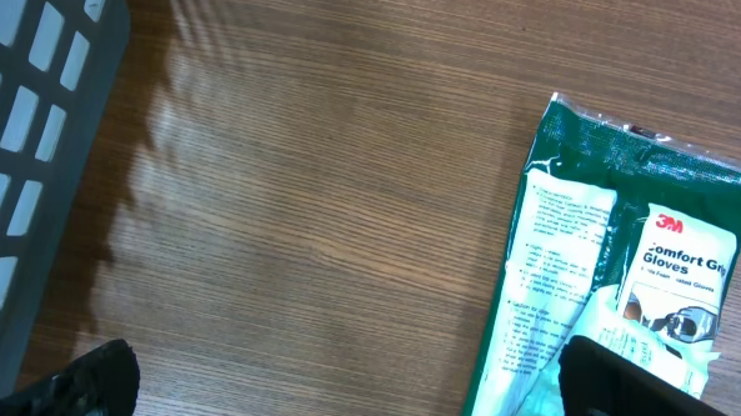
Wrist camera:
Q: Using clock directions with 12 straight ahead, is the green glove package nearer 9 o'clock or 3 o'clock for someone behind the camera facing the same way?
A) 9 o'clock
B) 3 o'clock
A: B
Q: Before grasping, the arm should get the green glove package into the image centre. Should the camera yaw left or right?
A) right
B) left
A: A
